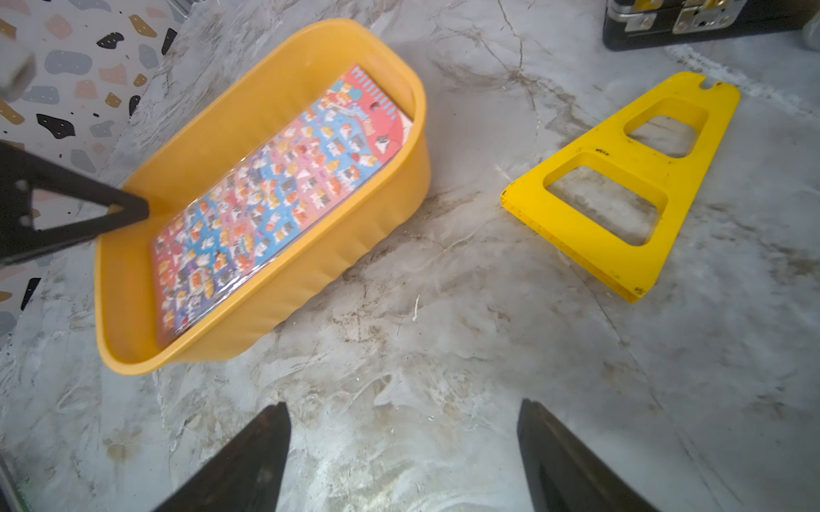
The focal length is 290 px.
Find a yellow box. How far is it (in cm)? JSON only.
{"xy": [291, 77], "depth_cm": 23.8}
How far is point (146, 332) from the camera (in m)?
0.212
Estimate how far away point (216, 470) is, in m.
0.066
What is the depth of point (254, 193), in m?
0.235
